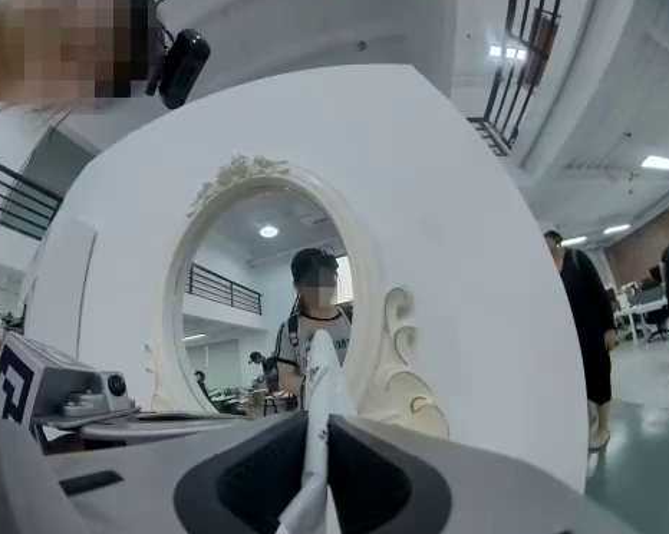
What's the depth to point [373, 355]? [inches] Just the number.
11.8

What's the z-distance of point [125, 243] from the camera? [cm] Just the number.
63.9

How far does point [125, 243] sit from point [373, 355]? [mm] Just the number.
956

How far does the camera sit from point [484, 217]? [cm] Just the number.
38.8

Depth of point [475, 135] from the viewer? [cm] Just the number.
47.4

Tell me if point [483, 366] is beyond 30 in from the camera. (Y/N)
N.

